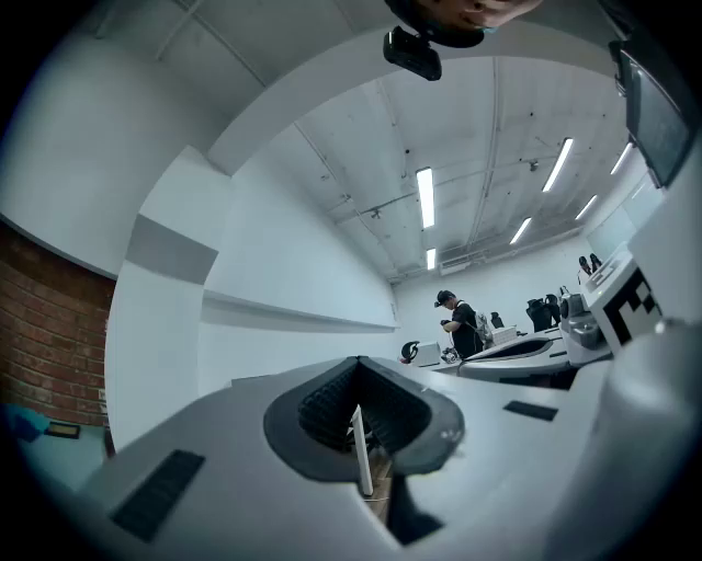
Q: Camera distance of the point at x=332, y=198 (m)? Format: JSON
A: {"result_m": 2.17}
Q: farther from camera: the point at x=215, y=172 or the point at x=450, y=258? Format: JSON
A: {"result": "point at x=450, y=258"}
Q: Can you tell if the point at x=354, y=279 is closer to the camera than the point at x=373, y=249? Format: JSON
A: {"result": true}
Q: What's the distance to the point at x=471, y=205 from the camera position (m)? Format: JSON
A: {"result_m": 2.78}
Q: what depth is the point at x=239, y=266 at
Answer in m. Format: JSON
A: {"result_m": 0.92}
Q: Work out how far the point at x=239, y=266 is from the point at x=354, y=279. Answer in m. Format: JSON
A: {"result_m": 1.88}
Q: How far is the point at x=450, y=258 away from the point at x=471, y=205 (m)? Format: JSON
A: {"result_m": 1.81}
